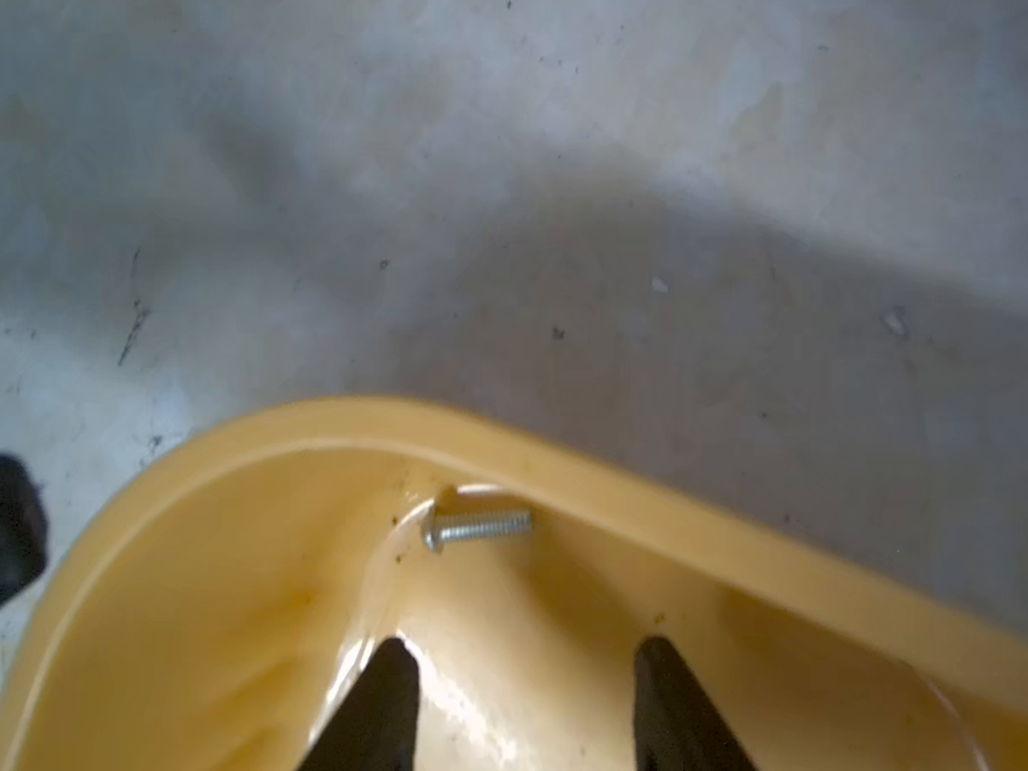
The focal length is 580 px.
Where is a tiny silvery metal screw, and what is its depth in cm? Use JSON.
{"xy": [485, 523], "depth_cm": 12.4}
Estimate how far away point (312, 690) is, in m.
0.13
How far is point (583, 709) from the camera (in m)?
0.12
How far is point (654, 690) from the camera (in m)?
0.08
